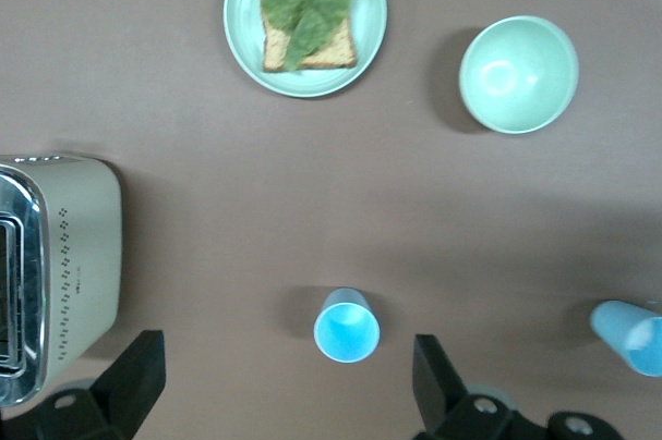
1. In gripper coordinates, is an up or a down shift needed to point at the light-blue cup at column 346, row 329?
down
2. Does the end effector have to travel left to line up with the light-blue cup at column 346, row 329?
no
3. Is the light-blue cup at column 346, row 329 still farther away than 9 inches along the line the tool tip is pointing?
yes
